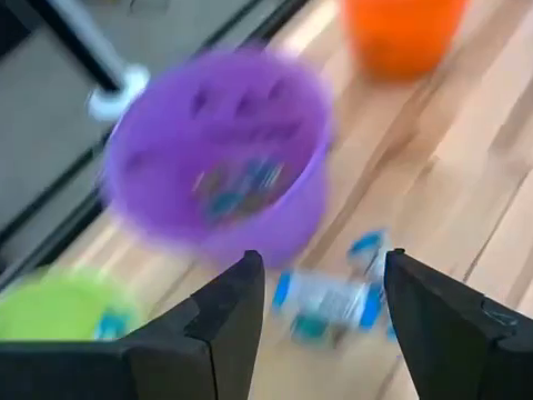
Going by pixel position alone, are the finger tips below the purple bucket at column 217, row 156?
Yes.
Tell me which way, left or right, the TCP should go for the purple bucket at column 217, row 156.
Left for the purple bucket at column 217, row 156.
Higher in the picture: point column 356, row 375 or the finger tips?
In the picture, the finger tips appear higher than point column 356, row 375.
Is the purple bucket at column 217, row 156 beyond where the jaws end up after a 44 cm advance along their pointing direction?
No.
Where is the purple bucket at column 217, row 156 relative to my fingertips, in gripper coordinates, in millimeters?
Move 93 mm to the left, 29 mm down and 286 mm forward.
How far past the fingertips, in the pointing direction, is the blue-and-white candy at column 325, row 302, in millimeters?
The blue-and-white candy at column 325, row 302: 174 mm.
